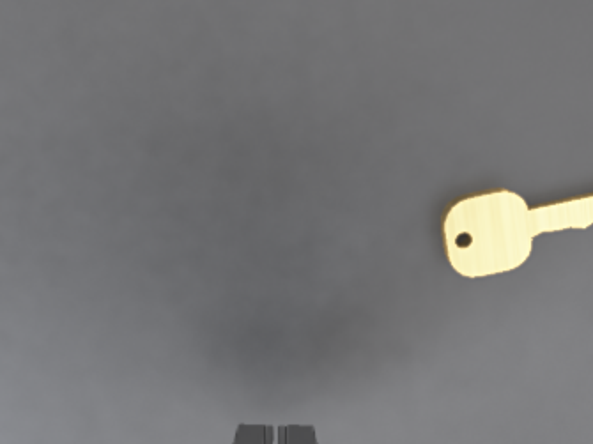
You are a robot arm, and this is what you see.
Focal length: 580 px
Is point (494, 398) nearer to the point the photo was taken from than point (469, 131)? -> Nope.
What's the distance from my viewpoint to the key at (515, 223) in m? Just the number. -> 0.132
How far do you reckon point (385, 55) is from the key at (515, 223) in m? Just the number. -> 0.048
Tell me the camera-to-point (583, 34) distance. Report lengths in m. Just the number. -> 0.123
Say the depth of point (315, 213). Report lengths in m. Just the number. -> 0.132
